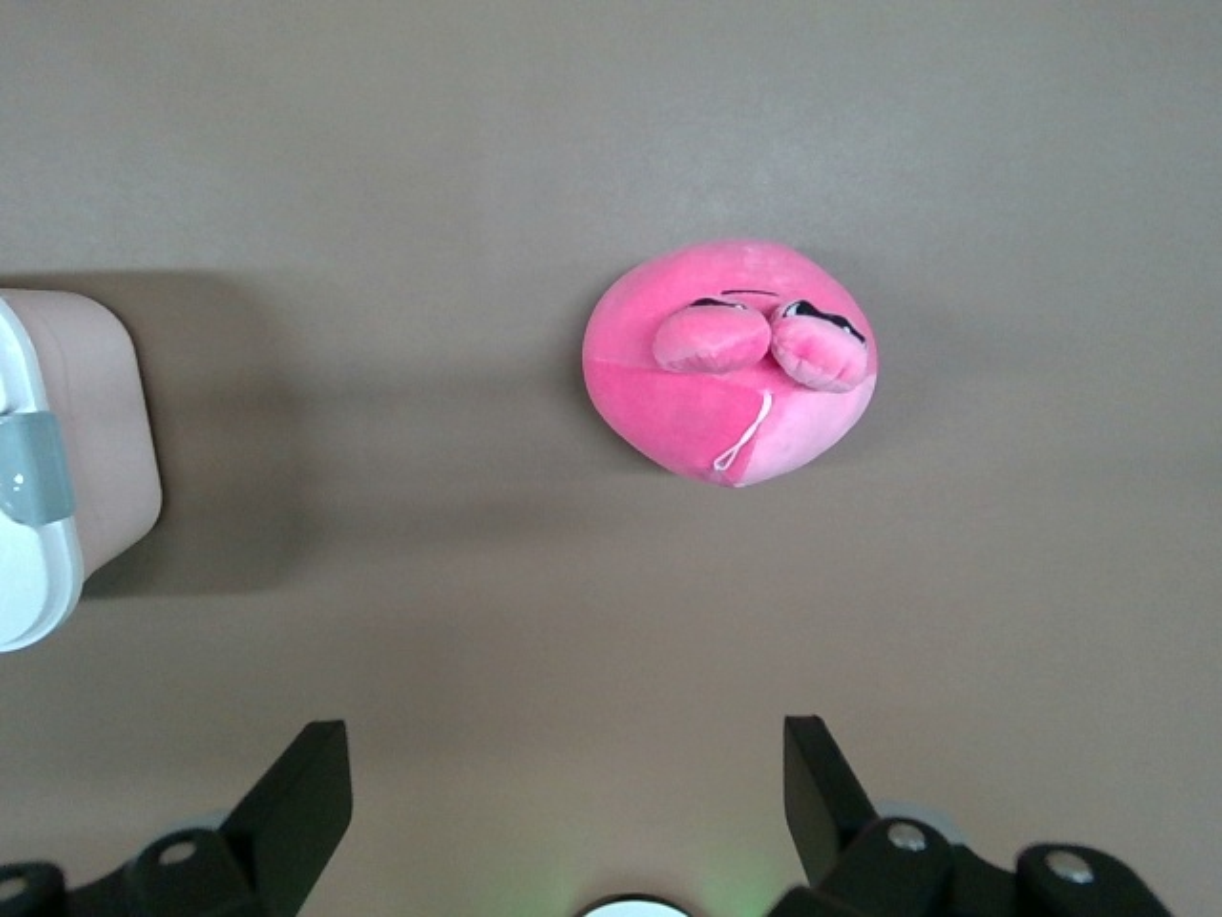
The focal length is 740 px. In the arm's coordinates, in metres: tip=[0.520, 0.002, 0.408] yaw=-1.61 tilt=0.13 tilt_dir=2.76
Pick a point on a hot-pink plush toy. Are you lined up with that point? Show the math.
Hot-pink plush toy: pixel (728, 354)
Spot straight below the gripper: (616, 432)
Gap right in the image ≈ 0.060 m
Gap up in the image ≈ 0.061 m
Image right, in the arm's axes = (cos(yaw), sin(yaw)) = (cos(-1.61), sin(-1.61)) = (-0.039, -0.999)
Image up, in the arm's axes = (-sin(yaw), cos(yaw)) = (0.999, -0.039)
Move = gap right × image right + gap up × image up = 0.060 × (-0.039, -0.999) + 0.061 × (0.999, -0.039) = (0.059, -0.062) m
Goal = tip + move = (0.520, 0.002) + (0.059, -0.062) = (0.579, -0.060) m
Distance to move = √(0.059² + (-0.062)²) = 0.086 m
Lined up (within 0.02 m)? 0.086 ≥ 0.02, so no
